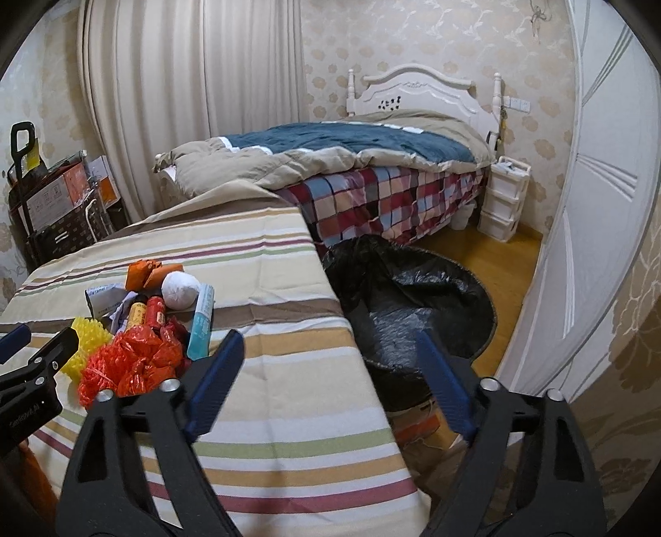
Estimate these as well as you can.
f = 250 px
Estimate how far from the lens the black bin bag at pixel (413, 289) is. Approximately 0.452 m.
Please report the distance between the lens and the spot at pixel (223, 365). Approximately 0.085 m.
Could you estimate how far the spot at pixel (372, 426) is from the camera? Approximately 0.149 m.
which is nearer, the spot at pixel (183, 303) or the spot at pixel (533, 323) The spot at pixel (183, 303).
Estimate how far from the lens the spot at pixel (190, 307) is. Approximately 0.243 m.
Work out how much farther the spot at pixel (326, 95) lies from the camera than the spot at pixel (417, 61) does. Approximately 0.733 m.
